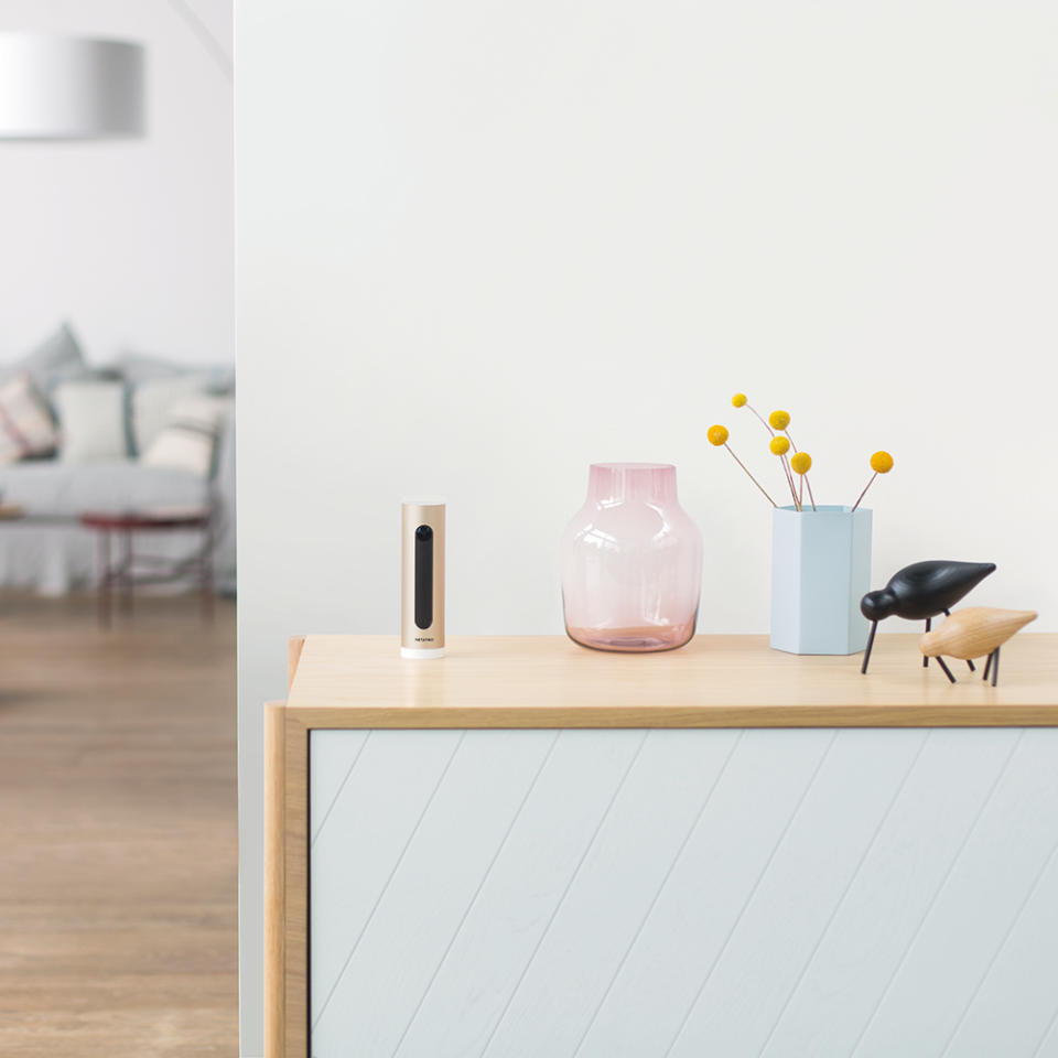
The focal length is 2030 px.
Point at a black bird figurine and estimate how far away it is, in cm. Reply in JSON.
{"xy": [921, 594], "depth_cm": 192.7}
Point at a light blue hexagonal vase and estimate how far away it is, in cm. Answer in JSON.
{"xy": [819, 579], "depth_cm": 200.5}
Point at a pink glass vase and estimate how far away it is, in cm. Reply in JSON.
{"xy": [630, 562], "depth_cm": 200.5}
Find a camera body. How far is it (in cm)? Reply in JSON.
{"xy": [422, 580], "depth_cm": 196.7}
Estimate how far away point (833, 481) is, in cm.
220.1
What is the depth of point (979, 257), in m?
2.189
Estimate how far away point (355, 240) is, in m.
2.165
